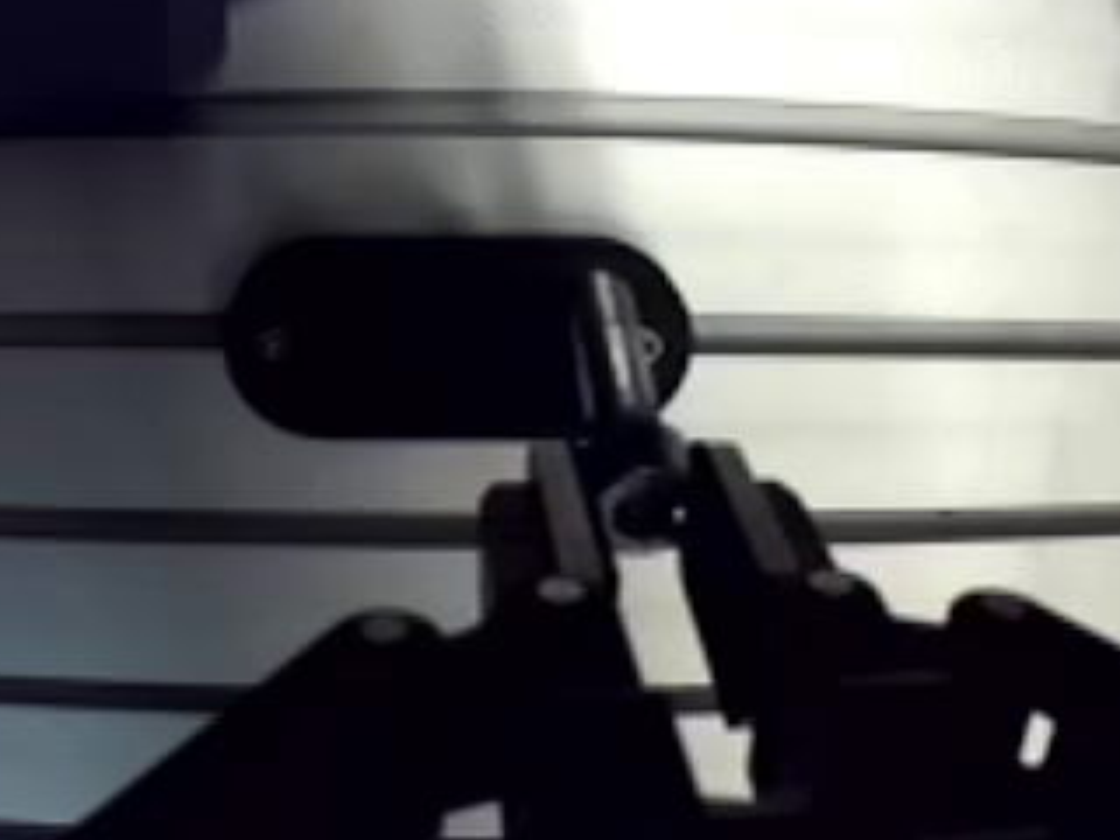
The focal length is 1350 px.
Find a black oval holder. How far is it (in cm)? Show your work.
Pixel: (393, 337)
Edge pixels: (222, 337), (691, 337)
Apparent span = 691 − 222 = 469 px
Physical span ≈ 10.4 cm
Distance from the camera = focal length × physical span ÷ apparent span = 1350 × 10.4 ÷ 469 = 29.9 cm
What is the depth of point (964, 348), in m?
0.31
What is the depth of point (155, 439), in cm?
31.5
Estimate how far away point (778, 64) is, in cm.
28.3
